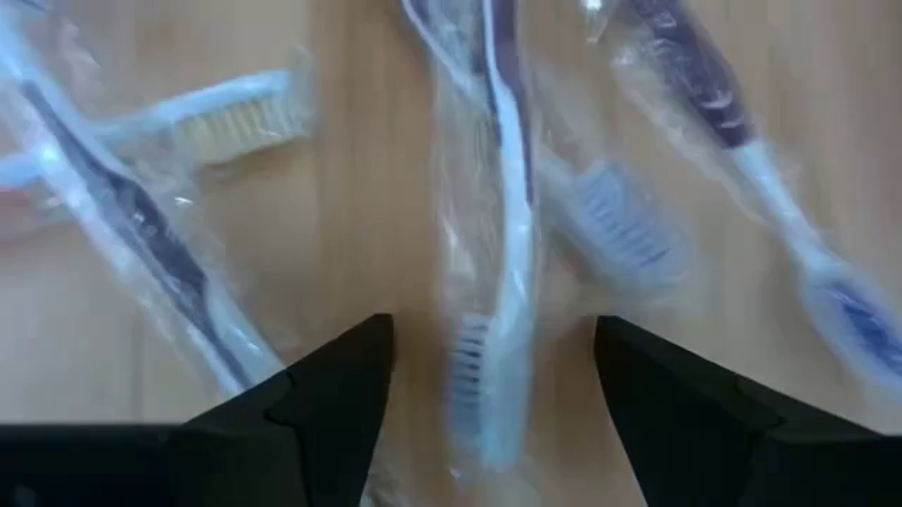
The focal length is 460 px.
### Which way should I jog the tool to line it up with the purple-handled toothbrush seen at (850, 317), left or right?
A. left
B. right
B

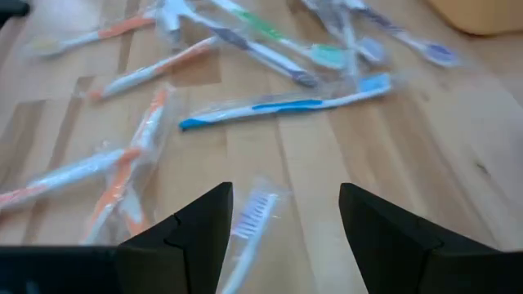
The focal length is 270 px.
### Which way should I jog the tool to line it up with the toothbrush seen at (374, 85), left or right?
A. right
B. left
A

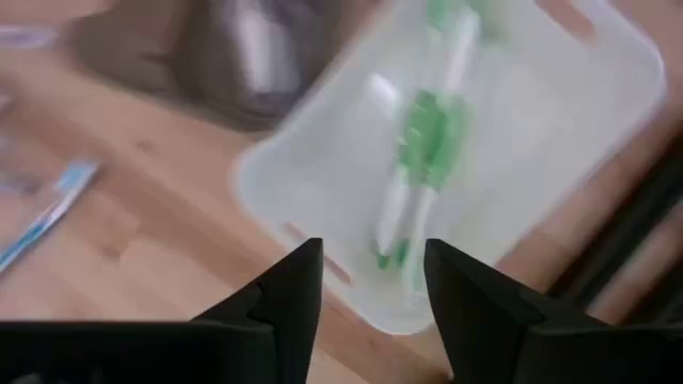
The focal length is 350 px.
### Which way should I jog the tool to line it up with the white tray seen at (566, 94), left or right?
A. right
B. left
A

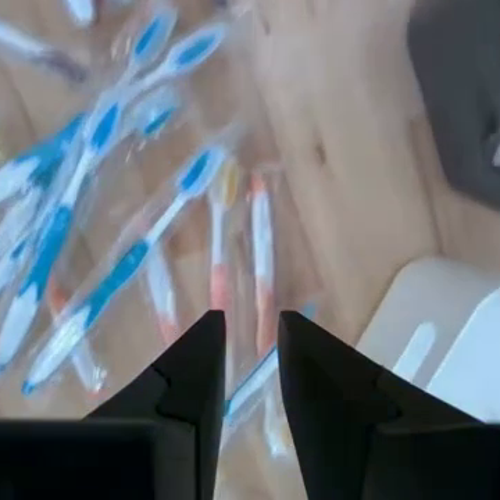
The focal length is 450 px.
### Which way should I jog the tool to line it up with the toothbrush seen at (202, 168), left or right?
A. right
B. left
B

